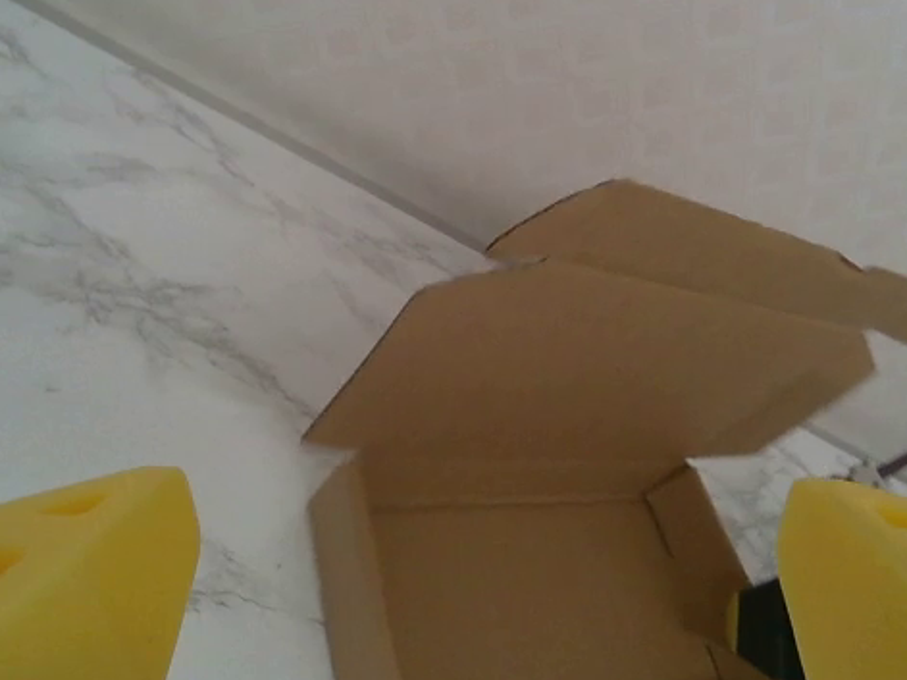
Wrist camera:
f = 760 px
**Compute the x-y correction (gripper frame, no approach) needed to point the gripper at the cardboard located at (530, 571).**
2.4 cm right; 31.1 cm down

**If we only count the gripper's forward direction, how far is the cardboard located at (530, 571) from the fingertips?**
24.5 cm

